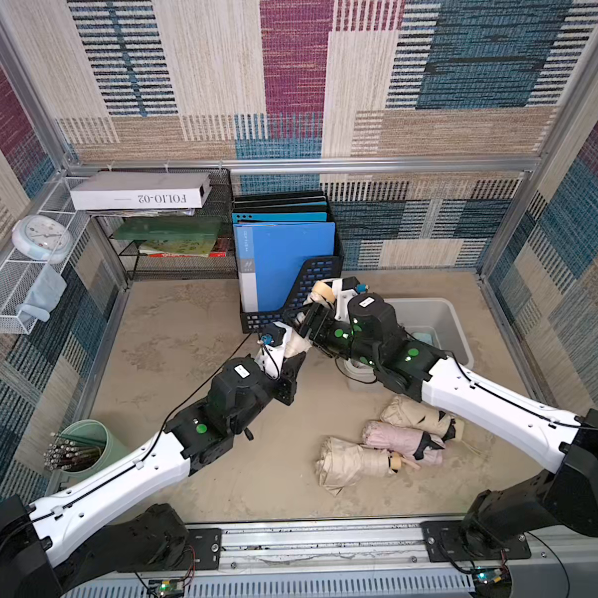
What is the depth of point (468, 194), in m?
1.063
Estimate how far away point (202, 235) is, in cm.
95.4
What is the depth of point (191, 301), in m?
1.167
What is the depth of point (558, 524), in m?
0.474
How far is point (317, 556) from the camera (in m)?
0.746
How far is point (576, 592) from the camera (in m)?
0.697
